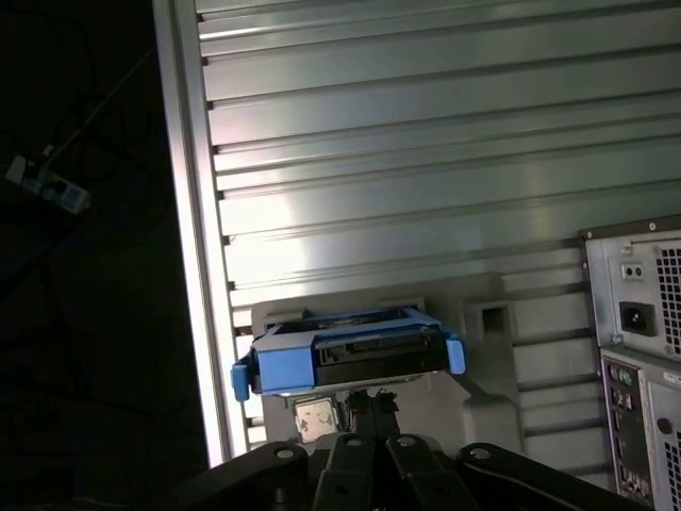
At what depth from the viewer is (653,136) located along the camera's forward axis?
0.365 metres

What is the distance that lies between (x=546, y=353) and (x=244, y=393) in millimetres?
277

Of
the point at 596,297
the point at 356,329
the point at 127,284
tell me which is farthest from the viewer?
the point at 127,284

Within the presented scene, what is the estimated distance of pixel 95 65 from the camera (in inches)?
46.36

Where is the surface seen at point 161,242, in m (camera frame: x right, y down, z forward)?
(-0.499, -0.052, 1.168)

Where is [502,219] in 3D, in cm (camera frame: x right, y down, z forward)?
(14.1, -3.5, 36.4)

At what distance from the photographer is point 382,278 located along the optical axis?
0.363 m

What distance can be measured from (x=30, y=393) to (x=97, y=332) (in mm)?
248

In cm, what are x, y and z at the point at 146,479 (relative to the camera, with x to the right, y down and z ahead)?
(-54.0, 60.9, 116.0)

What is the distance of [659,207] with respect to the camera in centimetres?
36.4

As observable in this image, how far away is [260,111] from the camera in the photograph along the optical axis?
0.364 meters

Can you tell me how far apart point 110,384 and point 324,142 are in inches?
43.33

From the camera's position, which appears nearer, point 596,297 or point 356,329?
point 356,329

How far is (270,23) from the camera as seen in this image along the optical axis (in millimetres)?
365

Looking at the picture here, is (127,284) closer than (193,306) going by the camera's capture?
No

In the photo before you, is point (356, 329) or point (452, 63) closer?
point (356, 329)

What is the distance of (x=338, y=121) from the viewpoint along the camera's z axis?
0.365 metres

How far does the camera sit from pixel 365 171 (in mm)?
364

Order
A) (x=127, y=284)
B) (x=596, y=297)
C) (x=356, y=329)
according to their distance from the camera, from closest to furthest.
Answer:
(x=356, y=329)
(x=596, y=297)
(x=127, y=284)

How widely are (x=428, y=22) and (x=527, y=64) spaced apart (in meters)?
0.094

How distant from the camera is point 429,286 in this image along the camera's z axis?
1.178ft

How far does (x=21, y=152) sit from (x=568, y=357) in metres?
1.399

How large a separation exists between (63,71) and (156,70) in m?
0.261
